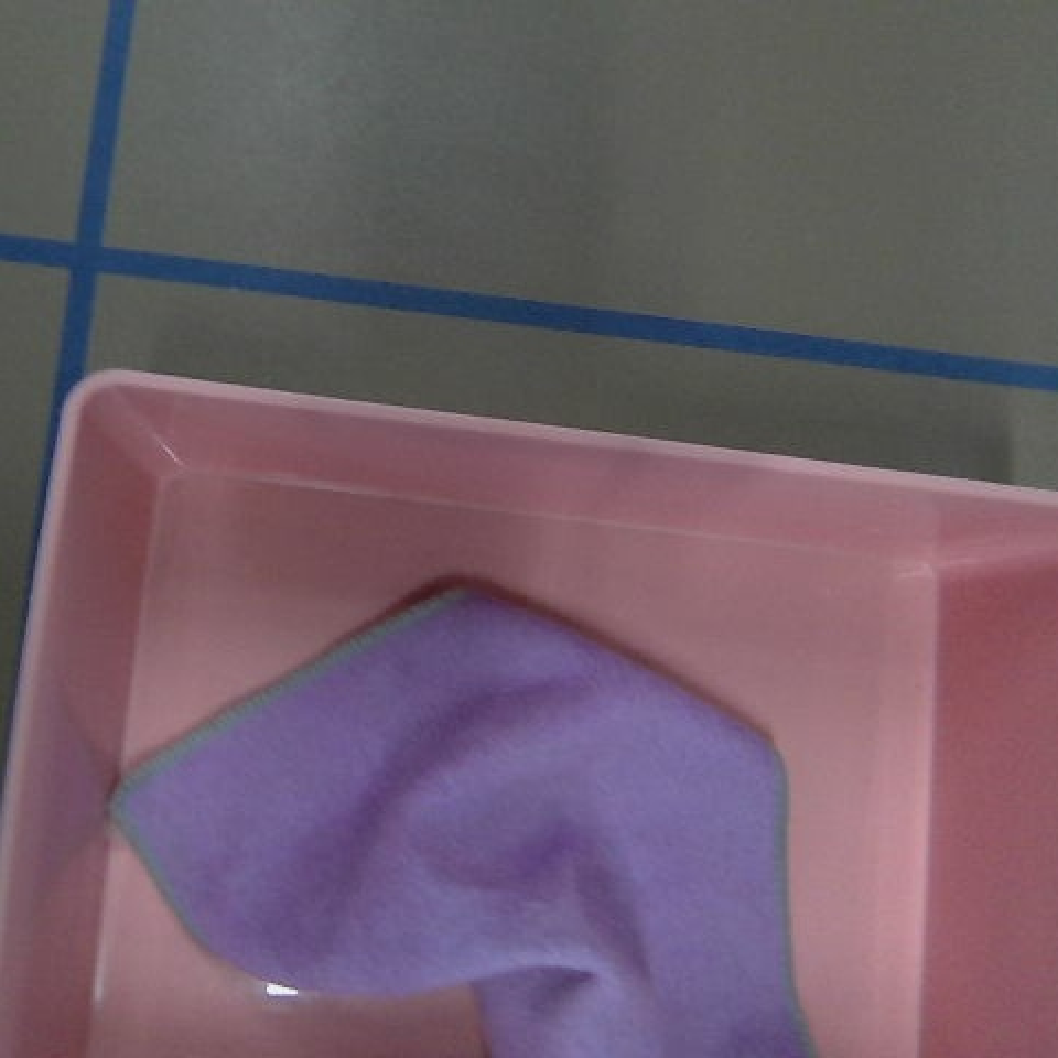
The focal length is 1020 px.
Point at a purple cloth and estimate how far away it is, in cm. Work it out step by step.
Location: (497, 838)
Opposite edges: (198, 725), (787, 923)
Size in the image = sqrt((787 - 198)^2 + (923 - 725)^2) = 621 px
Real size ≈ 22.8 cm
Depth = focal length * real size / size in the image = 1020 * 22.8 / 621 = 37.4 cm
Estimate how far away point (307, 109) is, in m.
0.40
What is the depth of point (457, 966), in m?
0.31
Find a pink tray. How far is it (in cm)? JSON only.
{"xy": [89, 664], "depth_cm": 31.9}
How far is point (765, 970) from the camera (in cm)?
37.3
